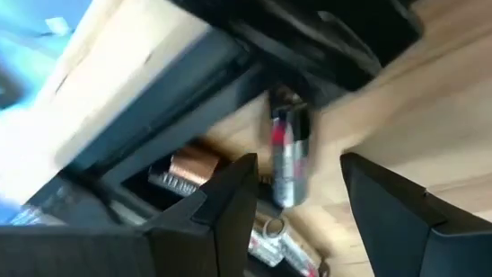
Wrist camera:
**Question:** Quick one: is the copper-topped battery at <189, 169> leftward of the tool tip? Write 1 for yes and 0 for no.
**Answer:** 1

